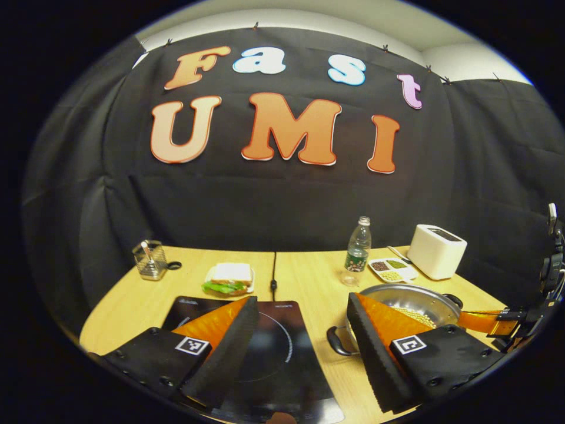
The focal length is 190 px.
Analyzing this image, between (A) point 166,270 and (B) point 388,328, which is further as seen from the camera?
(A) point 166,270

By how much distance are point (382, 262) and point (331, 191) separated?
37.7cm

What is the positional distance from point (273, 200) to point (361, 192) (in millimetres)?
379

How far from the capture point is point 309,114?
641 millimetres

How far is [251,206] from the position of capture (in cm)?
72.6

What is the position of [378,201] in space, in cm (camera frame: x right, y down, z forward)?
(43.9, -5.9, 78.0)

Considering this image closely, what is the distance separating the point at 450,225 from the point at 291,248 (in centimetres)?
95.2

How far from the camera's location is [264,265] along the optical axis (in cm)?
59.0

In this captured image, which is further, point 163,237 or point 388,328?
point 163,237

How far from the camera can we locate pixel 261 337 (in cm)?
24.8

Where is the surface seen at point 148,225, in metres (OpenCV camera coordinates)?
(-0.647, 0.067, 0.736)

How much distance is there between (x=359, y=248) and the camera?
45.8cm

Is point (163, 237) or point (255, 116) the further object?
point (163, 237)

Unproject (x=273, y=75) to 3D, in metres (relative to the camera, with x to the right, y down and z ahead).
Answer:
(-0.054, -0.644, 0.585)

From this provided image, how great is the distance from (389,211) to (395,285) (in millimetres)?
550

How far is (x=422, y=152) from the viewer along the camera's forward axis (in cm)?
73.0

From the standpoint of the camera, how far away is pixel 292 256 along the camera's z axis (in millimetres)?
656

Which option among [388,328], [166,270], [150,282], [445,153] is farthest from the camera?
[445,153]

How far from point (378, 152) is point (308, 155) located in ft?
1.081

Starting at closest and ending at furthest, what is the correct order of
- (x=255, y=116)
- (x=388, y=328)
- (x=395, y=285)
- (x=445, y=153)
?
(x=388, y=328)
(x=395, y=285)
(x=255, y=116)
(x=445, y=153)

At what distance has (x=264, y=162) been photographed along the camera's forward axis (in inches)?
26.89

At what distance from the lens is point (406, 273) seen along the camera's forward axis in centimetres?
48.2

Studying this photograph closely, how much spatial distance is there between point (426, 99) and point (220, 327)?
128.8 cm
